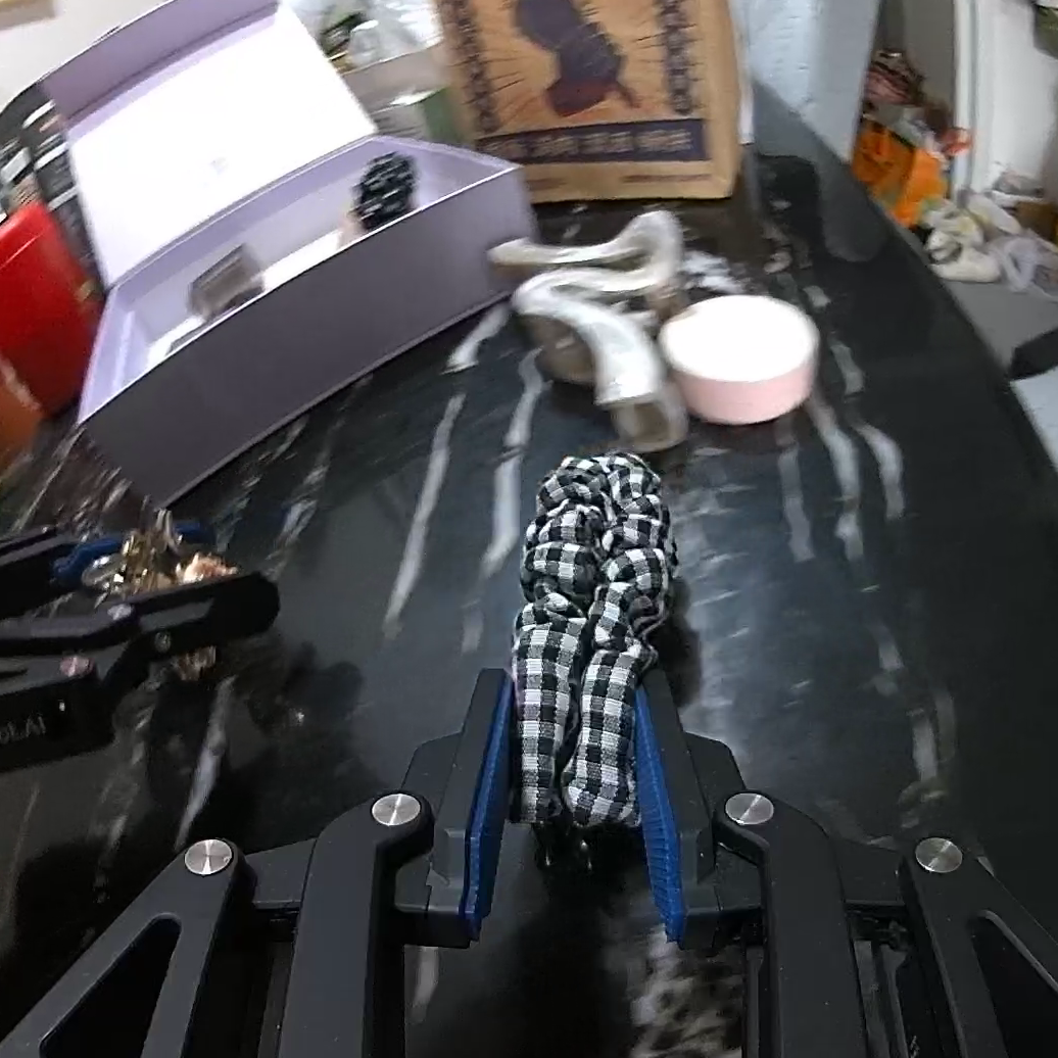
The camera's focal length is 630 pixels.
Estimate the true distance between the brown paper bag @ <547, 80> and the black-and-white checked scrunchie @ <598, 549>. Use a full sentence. The real-world distance between the brown paper bag @ <547, 80> and the black-and-white checked scrunchie @ <598, 549> is approximately 11.5 in.
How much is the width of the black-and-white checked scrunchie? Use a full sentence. The width of the black-and-white checked scrunchie is 1.0 in.
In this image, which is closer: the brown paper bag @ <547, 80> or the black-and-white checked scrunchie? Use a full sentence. Of the brown paper bag @ <547, 80> and the black-and-white checked scrunchie, the one in front from the camera's view is the black-and-white checked scrunchie.
